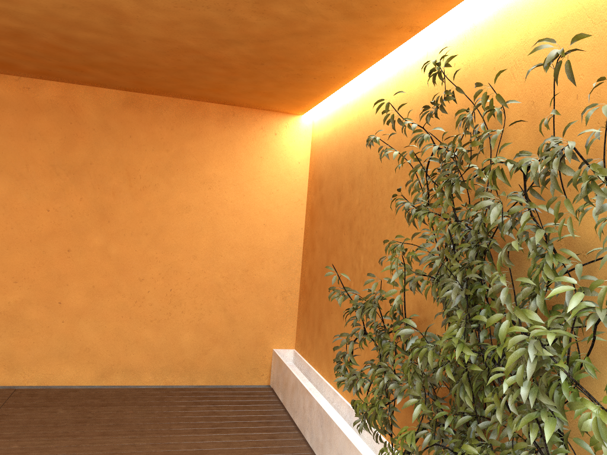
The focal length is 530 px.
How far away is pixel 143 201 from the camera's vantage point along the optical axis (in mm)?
5405

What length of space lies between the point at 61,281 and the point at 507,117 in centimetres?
445

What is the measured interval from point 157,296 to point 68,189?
4.54ft

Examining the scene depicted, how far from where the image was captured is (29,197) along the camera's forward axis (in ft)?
16.8

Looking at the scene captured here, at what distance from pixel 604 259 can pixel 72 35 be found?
144 inches

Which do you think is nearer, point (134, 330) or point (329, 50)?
point (329, 50)

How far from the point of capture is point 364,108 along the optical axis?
435cm

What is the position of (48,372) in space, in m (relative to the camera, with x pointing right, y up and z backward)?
(-2.52, -1.44, -5.20)

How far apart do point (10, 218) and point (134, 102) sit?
1654mm

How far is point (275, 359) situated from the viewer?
562 cm

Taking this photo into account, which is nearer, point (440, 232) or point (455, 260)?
point (455, 260)

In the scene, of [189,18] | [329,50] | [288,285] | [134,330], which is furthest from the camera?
[288,285]

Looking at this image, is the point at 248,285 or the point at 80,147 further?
the point at 248,285

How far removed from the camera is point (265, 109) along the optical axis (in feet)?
18.7

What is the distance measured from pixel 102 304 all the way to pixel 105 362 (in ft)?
1.97

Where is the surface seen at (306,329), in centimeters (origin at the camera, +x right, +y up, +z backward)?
(3, -106, -549)

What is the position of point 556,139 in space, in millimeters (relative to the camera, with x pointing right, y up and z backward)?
(870, 302, -1805)

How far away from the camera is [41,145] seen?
5143mm

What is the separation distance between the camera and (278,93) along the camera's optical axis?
494 cm

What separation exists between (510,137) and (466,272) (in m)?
0.79

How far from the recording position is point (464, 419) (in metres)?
2.11

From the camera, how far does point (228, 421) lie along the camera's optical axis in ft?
15.1

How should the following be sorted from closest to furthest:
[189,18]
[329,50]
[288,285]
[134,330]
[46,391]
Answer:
[189,18] < [329,50] < [46,391] < [134,330] < [288,285]
